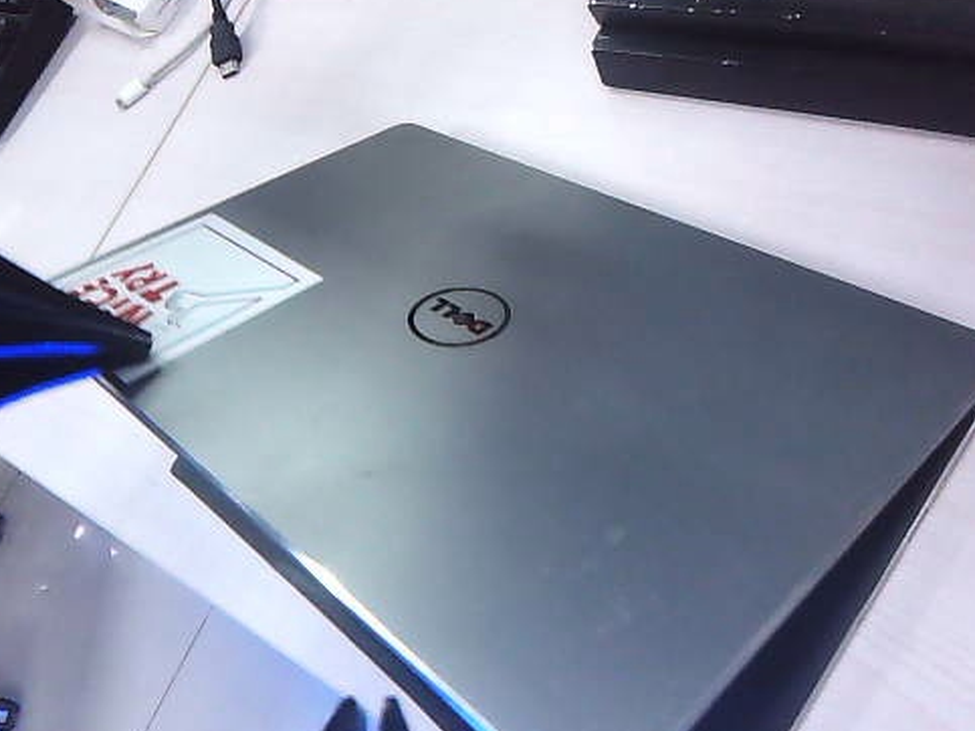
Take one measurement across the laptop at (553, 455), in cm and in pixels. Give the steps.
Real size ≈ 23.8 cm
Opposite edges: (290, 297), (849, 633)
Size in pixels = √((849 − 290)² + (633 − 297)²) = 652 px
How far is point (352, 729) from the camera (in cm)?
8.9
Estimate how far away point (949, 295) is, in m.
0.35
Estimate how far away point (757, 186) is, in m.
0.41
